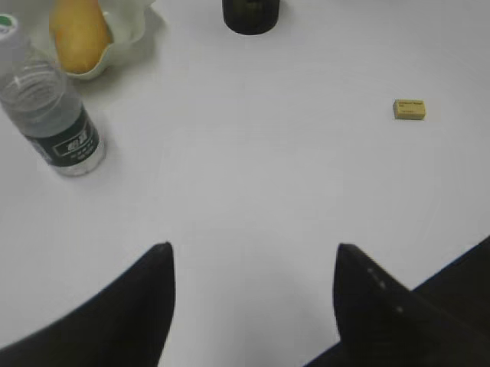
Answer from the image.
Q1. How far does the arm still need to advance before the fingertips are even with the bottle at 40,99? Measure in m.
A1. ~0.213 m

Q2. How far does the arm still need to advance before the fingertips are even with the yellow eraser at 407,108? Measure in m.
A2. ~0.333 m

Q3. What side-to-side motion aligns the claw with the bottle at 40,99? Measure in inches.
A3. left: 6.8 in

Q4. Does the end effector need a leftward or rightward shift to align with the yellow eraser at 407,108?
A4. right

